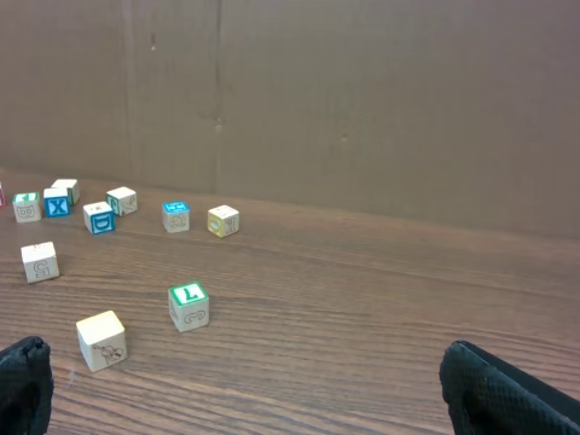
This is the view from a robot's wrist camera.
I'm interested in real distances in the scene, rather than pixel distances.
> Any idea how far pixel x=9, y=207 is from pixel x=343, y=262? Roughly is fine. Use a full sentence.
The vector from pixel x=9, y=207 to pixel x=343, y=262 has a length of 48 cm.
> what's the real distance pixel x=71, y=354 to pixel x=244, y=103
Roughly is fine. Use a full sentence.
The real-world distance between pixel x=71, y=354 and pixel x=244, y=103 is approximately 40 cm.
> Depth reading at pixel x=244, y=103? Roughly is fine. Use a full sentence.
From the viewpoint of this photo, pixel x=244, y=103 is 57 cm away.
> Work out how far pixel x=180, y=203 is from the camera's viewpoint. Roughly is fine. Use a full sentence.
From the viewpoint of this photo, pixel x=180, y=203 is 52 cm away.
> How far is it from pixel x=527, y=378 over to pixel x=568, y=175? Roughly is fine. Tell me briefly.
Between pixel x=527, y=378 and pixel x=568, y=175, the distance is 61 cm.
